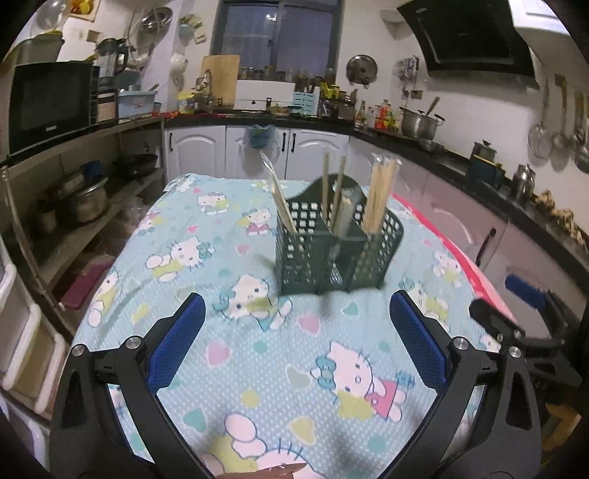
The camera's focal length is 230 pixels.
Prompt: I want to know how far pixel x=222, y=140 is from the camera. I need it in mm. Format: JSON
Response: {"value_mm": 1311}

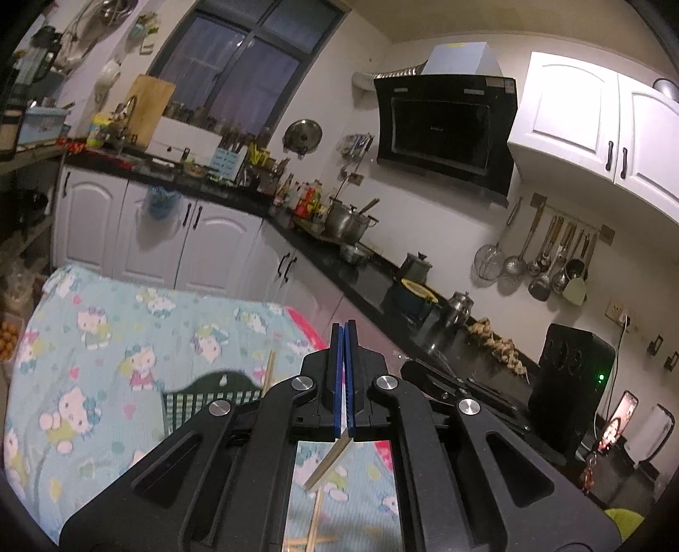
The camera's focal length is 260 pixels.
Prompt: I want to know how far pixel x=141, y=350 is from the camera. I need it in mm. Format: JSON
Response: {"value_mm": 393}

